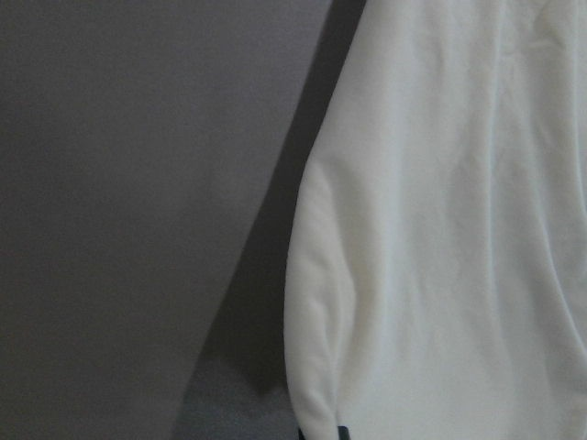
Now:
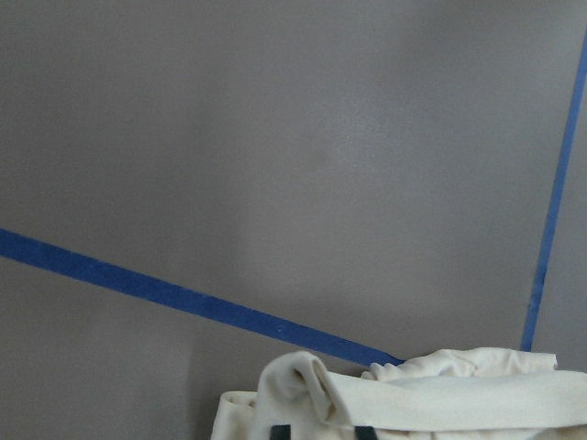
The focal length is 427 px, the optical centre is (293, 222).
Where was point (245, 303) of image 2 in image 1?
out of view
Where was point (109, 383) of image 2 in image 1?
out of view
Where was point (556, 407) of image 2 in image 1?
out of view
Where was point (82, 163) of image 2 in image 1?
out of view
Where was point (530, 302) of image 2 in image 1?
out of view
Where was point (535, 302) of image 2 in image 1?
out of view
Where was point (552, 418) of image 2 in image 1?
out of view
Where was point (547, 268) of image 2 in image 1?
out of view
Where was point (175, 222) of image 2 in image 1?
out of view
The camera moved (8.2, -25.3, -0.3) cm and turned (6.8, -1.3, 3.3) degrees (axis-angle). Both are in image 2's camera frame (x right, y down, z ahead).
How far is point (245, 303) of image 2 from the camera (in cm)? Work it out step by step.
Same point in image 1: out of view, so can't triangulate
Depth by eye ≈ 20.1 cm
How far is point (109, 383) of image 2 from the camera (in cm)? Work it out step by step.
Same point in image 1: out of view, so can't triangulate
Depth by eye ≈ 17.7 cm
